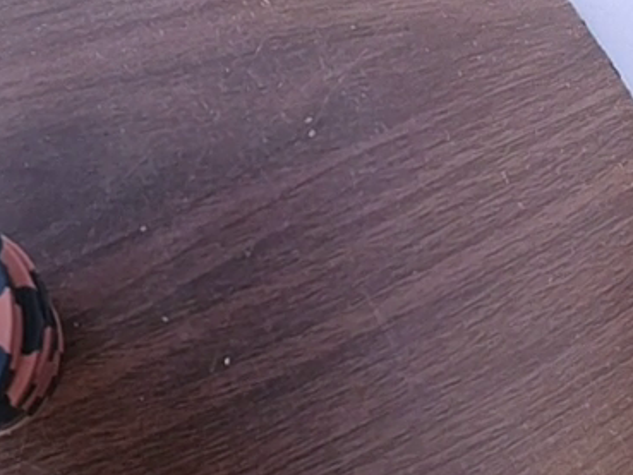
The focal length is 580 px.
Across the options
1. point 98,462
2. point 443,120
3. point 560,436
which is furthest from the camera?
point 443,120

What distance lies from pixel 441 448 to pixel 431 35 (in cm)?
11.3

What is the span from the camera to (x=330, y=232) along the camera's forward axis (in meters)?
0.136

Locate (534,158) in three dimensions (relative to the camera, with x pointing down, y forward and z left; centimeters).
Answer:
(-2.3, 15.6, -6.1)

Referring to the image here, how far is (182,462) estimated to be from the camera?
11.3 cm

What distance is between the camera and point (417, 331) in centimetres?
13.3

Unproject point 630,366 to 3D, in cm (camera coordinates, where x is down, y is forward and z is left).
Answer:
(3.3, 14.2, -8.7)

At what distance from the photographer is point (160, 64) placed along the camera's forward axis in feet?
0.469

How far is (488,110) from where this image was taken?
0.158 metres

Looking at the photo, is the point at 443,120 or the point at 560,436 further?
the point at 443,120

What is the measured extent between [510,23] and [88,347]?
0.154 meters

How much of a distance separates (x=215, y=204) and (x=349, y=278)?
0.115 feet

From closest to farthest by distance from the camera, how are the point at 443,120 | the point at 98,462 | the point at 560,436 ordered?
the point at 98,462 → the point at 560,436 → the point at 443,120

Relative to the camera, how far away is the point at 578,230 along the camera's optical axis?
15.1cm

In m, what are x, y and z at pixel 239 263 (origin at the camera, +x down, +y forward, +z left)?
(0.006, 0.130, 0.017)

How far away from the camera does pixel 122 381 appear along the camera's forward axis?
0.116 meters

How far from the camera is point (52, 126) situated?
0.132 m

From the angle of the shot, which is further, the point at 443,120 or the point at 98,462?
the point at 443,120

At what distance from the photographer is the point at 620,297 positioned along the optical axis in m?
0.148

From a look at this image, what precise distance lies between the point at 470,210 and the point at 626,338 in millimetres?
57

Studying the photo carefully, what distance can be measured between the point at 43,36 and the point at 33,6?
0.042 ft
